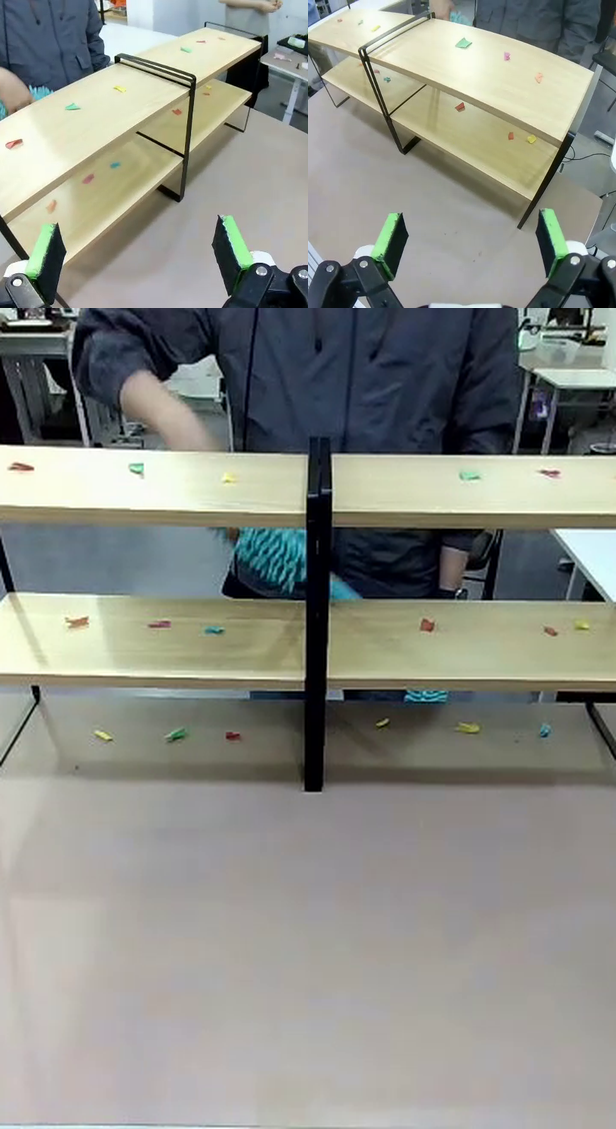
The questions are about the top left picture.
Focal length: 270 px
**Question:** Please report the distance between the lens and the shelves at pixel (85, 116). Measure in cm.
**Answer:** 43.5

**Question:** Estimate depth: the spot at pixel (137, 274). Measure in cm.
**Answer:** 57.7

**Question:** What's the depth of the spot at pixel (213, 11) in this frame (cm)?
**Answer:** 248.4

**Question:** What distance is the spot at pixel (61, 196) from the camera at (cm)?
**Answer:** 53.9

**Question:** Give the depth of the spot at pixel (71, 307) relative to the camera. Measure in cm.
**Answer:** 50.8

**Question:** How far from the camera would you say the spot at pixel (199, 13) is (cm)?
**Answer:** 231.6

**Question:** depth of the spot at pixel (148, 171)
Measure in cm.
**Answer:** 59.8

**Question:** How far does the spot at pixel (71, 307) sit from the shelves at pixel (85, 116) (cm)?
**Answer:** 40.5

